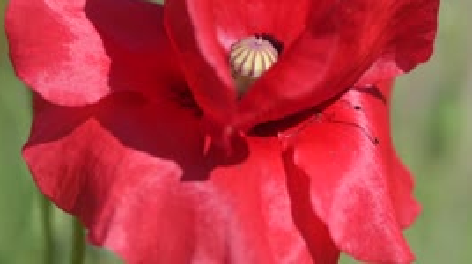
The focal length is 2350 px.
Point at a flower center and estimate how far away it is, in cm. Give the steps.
Pixel: (250, 60)
Edge pixels: (236, 88), (265, 37)
Apparent size = √((265 − 236)² + (88 − 37)²) = 59 px
True size ≈ 1.0 cm
Depth = focal length × true size / apparent size = 2350 × 1.0 / 59 = 39.8 cm
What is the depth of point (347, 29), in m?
0.410
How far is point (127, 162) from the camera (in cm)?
40.9
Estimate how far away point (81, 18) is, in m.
0.432
